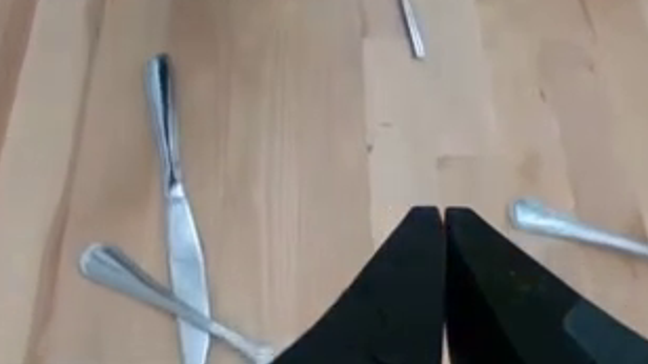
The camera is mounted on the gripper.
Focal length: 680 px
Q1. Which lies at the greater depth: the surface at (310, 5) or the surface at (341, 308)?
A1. surface at (310, 5)

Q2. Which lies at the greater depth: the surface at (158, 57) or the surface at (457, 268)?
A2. surface at (158, 57)

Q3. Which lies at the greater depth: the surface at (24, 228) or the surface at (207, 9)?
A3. surface at (207, 9)

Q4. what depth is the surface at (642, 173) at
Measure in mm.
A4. 467

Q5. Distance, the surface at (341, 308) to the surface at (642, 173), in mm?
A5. 455

